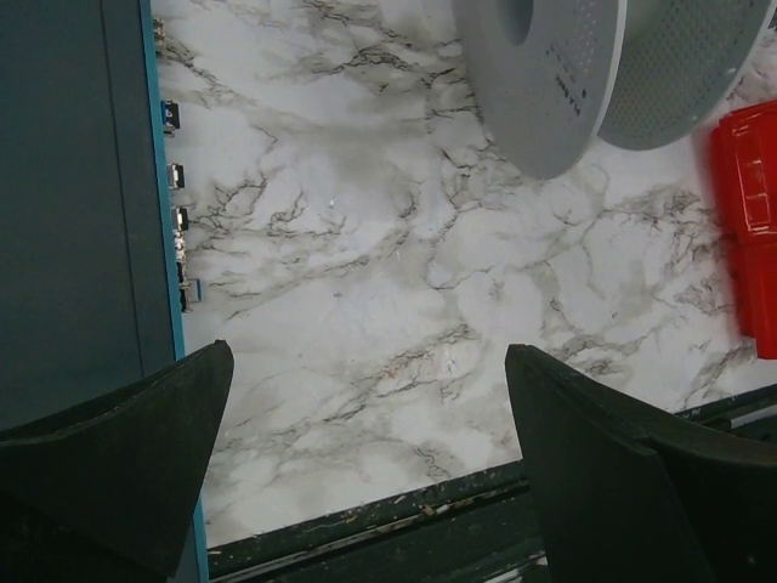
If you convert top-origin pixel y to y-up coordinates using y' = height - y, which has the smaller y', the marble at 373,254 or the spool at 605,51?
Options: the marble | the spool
the marble
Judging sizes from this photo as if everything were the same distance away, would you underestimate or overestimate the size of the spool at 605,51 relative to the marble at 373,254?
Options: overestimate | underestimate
overestimate
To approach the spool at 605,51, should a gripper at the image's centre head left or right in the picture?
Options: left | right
right
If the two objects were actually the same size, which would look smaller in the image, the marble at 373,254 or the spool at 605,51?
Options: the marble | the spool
the marble
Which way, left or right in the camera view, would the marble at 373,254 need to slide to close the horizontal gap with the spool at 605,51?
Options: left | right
right
